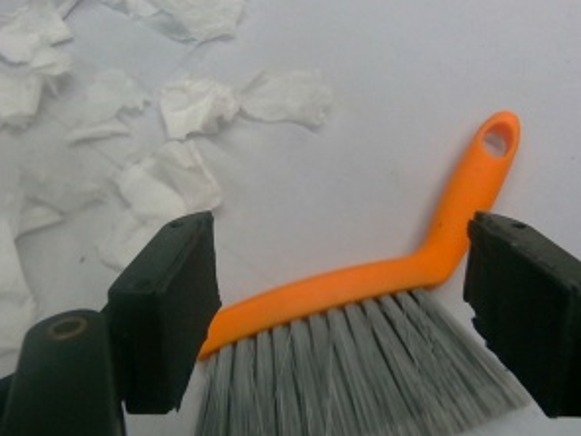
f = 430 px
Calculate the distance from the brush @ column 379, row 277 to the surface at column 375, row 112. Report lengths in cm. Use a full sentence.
Between the brush @ column 379, row 277 and the surface at column 375, row 112, the distance is 10.6cm.
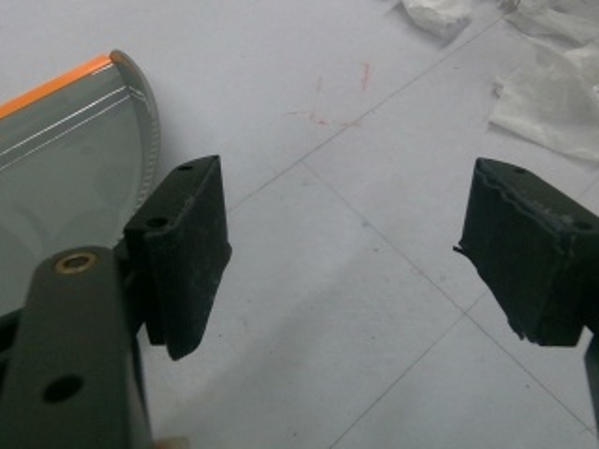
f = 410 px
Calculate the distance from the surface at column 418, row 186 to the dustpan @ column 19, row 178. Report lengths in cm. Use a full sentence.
Between the surface at column 418, row 186 and the dustpan @ column 19, row 178, the distance is 17.8cm.
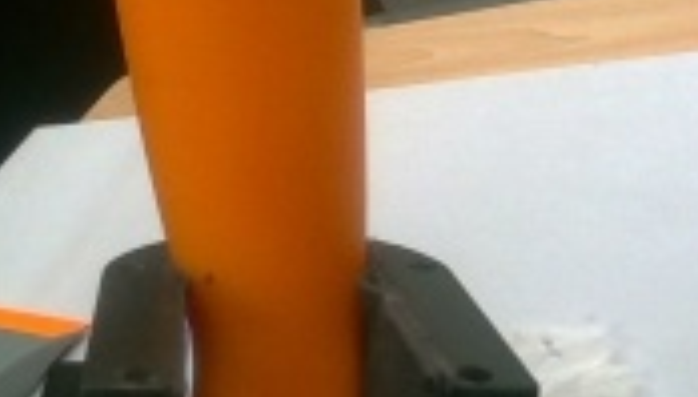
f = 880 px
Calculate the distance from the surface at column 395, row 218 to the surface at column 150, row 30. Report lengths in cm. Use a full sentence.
Between the surface at column 395, row 218 and the surface at column 150, row 30, the distance is 28.8cm.
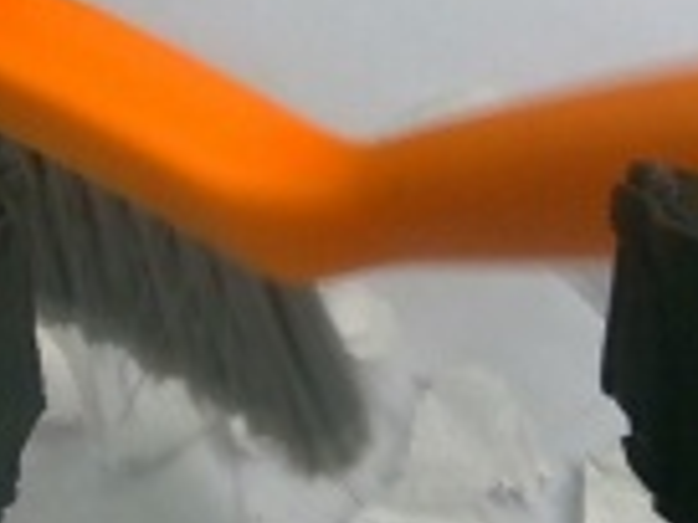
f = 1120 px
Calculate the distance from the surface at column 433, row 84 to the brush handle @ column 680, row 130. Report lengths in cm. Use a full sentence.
Between the surface at column 433, row 84 and the brush handle @ column 680, row 130, the distance is 21.1cm.
